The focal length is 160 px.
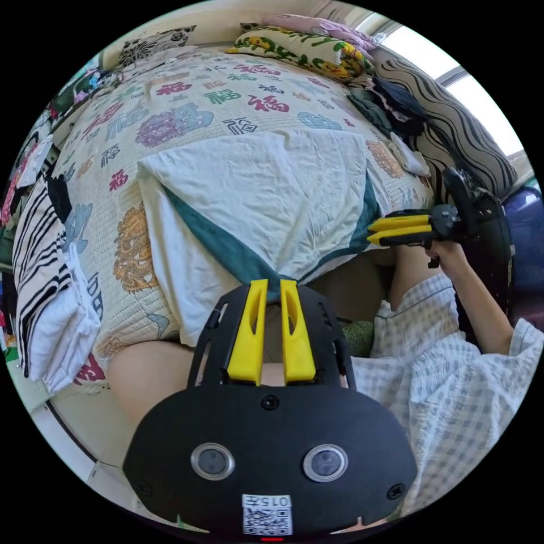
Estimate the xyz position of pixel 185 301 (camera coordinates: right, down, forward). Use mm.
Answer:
(-138, 37, 224)

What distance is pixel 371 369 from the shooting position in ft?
0.660

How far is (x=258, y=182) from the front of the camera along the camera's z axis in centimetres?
26.2

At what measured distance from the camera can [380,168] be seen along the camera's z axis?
1.303 feet

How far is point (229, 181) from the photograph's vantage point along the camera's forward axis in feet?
0.804

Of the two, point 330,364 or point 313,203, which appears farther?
point 313,203

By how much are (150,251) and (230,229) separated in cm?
14.7

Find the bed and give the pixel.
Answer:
(169,114)

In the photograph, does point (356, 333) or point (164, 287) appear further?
point (356, 333)

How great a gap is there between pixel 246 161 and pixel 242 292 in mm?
279

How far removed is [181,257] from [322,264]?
26.9 centimetres

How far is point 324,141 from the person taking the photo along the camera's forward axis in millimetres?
303

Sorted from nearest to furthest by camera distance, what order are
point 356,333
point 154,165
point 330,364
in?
point 330,364, point 154,165, point 356,333

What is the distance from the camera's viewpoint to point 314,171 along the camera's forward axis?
31.1 centimetres

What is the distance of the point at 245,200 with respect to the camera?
253 mm

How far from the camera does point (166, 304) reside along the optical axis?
0.225 metres

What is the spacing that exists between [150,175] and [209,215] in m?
0.167

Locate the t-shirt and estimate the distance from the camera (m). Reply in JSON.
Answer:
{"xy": [256, 198], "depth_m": 0.260}

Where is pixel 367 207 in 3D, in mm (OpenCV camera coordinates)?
(246, -182, 352)
